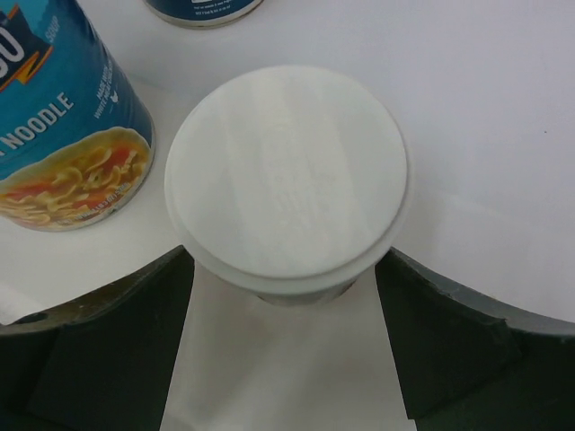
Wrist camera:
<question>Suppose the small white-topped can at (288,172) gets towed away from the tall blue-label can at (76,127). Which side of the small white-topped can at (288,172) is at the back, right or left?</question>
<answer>left</answer>
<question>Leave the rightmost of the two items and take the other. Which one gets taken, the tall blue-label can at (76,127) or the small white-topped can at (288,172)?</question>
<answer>the tall blue-label can</answer>
